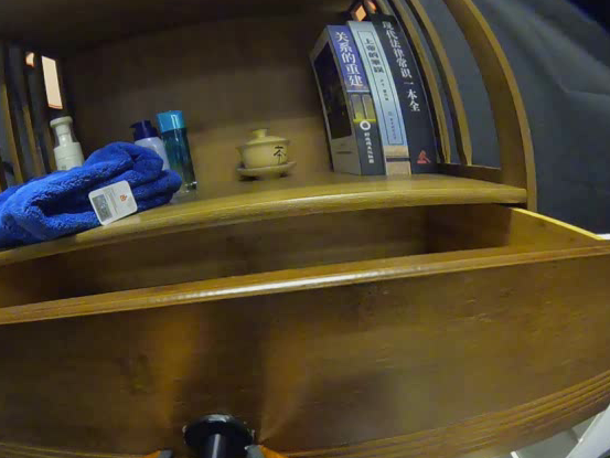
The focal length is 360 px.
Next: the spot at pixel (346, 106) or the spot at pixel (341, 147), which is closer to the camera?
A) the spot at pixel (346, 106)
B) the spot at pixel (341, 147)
A
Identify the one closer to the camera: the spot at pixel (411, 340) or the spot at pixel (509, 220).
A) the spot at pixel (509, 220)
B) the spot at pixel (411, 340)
B
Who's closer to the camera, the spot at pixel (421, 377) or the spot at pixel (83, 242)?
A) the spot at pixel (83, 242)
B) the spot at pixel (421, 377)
B
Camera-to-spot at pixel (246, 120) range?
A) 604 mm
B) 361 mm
A
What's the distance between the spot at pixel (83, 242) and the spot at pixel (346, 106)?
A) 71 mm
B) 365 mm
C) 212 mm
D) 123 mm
B
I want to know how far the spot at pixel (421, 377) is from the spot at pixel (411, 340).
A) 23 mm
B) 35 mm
A
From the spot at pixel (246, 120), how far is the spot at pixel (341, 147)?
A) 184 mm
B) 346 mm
A
